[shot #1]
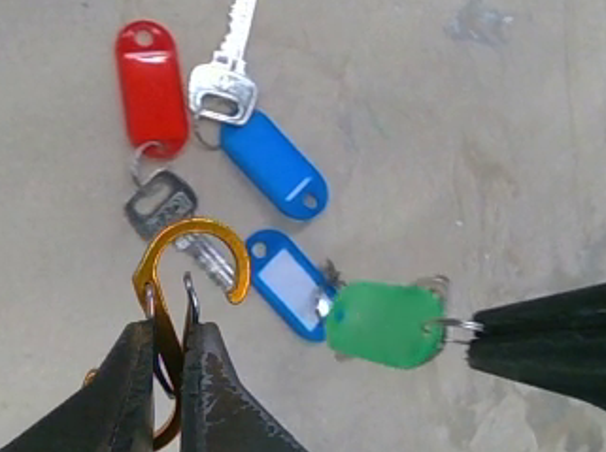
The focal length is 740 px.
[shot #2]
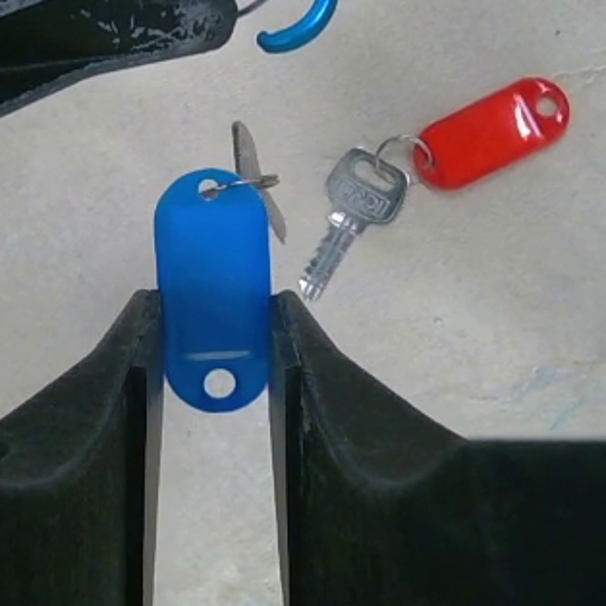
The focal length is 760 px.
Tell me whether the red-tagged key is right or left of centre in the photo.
Right
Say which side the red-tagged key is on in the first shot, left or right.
Left
